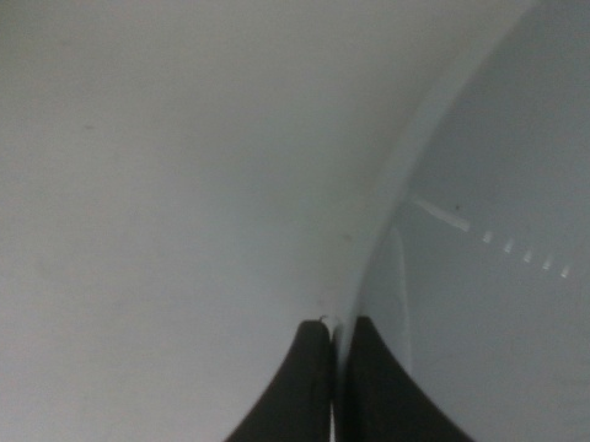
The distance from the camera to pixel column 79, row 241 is 0.141 m.
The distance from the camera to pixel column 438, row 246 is 0.137 m.
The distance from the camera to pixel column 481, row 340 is 0.148 m.
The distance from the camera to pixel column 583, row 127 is 0.136 m.
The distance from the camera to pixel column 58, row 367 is 0.148 m.
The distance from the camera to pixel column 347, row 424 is 0.098 m.
